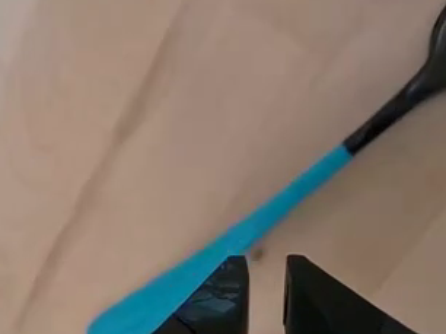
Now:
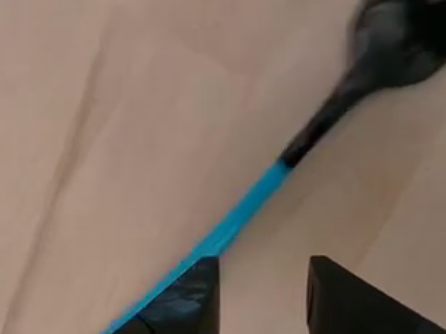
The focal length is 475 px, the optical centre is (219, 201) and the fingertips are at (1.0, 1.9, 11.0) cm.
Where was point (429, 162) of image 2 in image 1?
out of view
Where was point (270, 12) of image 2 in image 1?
[353, 3]
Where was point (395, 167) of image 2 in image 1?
out of view
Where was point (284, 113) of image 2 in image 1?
[350, 103]
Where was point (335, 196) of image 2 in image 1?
[387, 189]
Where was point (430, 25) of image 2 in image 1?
out of view
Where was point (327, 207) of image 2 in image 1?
[377, 200]
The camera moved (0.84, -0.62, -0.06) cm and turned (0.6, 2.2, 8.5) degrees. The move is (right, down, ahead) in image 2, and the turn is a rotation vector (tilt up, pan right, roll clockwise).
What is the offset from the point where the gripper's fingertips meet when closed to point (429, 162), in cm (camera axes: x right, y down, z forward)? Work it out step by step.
Same point in image 1: out of view, so can't triangulate
Depth ≈ 12.4 cm
Right of the camera = (x − centre x) × depth / focal length = (429 − 219) × 12.4 / 475 = 5.5 cm
Down from the camera = (y − centre y) × depth / focal length = (162 − 201) × 12.4 / 475 = -1.0 cm
Offset = (right, down, depth) − fingertips = (5.5, -1.0, 12.4) − (1.0, 1.9, 11.0) = (4.5, -2.9, 1.4) cm
Would closing now pinch that exact spot? no
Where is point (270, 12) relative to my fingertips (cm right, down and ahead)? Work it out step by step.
Same point in image 1: (353, 3)
Lens distortion: small
Corrected for the turn = (353, 3) rotated by (-0.6, -2.2, -8.5) degrees = (303, -6)
Shift in x = 303 − 270 = 33 px
Pixels from centre = 303 − 219 = 84 px
Depth = (focal length × move right − pixels from centre × move ahead) / shift = (475 × 0.84 − 84 × (-0.06)) / 33 = (399 − (-5.04)) / 33 = 404.04 / 33 = 12.2 cm
Right of the camera = (x − centre x) × depth / focal length = (270 − 219) × 12.2 / 475 = 1.3 cm
Down from the camera = (y − centre y) × depth / focal length = (12 − 201) × 12.2 / 475 = -4.9 cm
Offset = (right, down, depth) − fingertips = (1.3, -4.9, 12.2) − (1.0, 1.9, 11.0) = (0.3, -6.8, 1.2) cm
Would closing now pinch that exact spot? no
